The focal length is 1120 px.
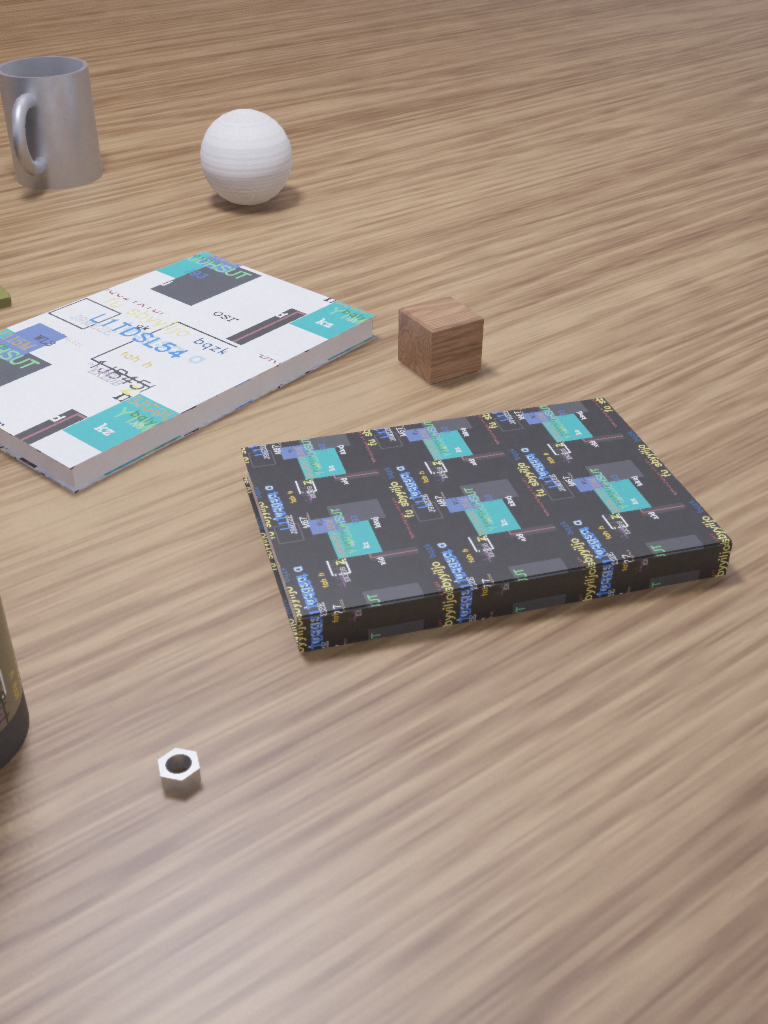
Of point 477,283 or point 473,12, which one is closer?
point 477,283

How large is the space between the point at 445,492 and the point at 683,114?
0.697 m

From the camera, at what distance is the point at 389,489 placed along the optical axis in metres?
0.490

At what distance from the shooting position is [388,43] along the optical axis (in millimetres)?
1257

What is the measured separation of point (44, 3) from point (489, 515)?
124.9 cm

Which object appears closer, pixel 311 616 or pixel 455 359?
pixel 311 616

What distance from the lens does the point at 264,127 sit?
78.9 cm

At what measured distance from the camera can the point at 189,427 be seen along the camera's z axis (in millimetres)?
561

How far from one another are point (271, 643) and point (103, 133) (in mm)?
691

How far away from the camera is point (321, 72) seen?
1.150m

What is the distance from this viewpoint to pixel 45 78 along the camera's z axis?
81.0cm

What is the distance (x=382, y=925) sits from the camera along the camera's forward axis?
331 millimetres

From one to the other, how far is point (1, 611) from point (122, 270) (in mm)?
411

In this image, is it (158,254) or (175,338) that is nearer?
(175,338)

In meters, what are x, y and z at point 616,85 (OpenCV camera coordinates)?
(0.232, -0.425, 1.115)

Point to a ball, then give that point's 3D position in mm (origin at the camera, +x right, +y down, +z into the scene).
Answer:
[246,157], at (-96, -248, 783)

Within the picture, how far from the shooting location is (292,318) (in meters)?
0.639

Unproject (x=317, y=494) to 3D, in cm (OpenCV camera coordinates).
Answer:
(-2.9, -0.8, 48.6)
